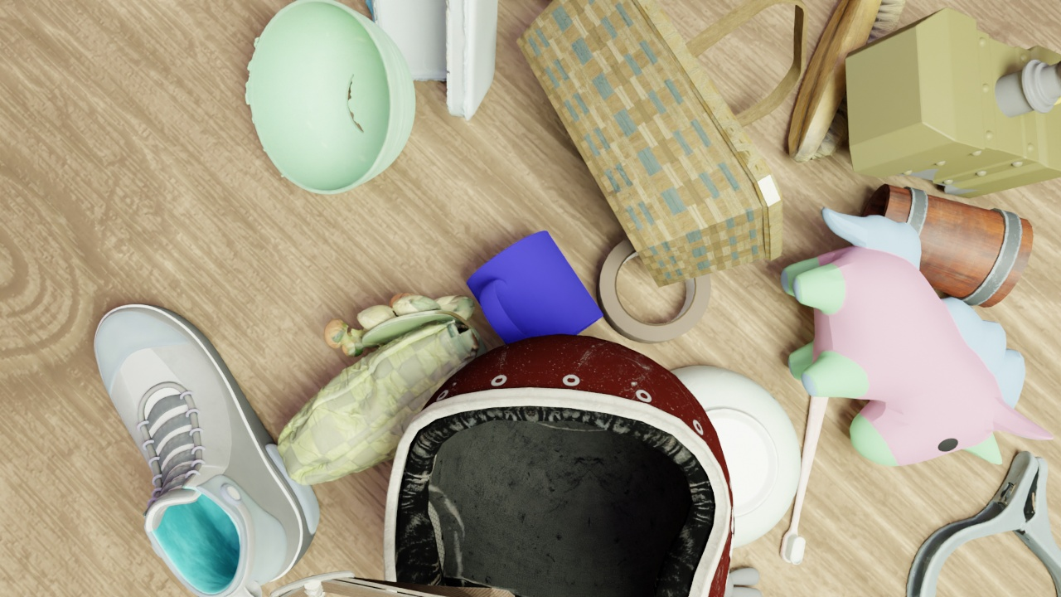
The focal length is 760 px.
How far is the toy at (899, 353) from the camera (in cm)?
59.6
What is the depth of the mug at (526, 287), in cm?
60.8
